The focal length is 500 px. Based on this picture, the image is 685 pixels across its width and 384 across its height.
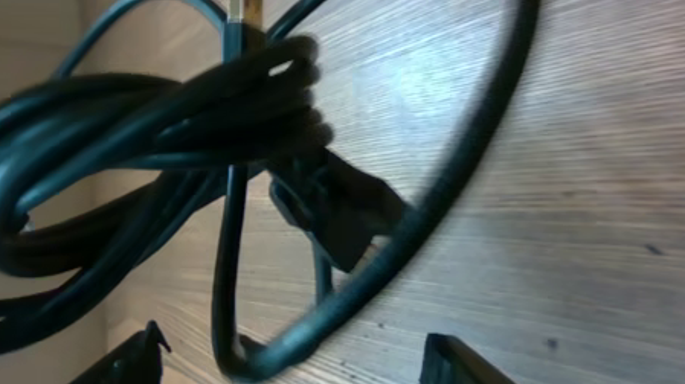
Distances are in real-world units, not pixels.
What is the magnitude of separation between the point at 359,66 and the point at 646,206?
0.638ft

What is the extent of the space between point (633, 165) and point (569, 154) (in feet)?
0.093

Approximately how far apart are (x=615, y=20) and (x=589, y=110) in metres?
0.042

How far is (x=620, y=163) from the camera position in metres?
0.239

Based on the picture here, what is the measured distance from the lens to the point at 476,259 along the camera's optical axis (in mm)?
298

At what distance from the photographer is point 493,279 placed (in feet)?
0.955

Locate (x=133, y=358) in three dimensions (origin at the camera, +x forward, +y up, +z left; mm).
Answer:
(77, -27, 33)

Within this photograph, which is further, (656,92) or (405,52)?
(405,52)

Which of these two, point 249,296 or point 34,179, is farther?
point 249,296

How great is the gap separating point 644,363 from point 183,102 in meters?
0.245

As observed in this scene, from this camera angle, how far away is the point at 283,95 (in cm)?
10.0

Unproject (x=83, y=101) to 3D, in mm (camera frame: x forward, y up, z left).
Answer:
(89, 17, 49)

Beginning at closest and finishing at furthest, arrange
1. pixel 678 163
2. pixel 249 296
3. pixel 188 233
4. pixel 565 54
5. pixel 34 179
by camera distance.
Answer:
pixel 34 179 → pixel 678 163 → pixel 565 54 → pixel 249 296 → pixel 188 233

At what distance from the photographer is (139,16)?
61.5 cm

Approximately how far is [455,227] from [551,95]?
9.3 centimetres

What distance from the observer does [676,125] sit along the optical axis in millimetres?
223

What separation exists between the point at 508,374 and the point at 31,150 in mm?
276

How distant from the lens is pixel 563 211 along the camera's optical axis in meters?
0.260

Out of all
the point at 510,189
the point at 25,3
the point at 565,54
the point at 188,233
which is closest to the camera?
the point at 565,54

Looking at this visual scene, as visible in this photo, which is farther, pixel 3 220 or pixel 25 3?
pixel 25 3

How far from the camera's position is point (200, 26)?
0.503m

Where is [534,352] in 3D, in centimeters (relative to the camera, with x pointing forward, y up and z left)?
(27.7, -8.6, -10.2)

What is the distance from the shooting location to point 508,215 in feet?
0.920
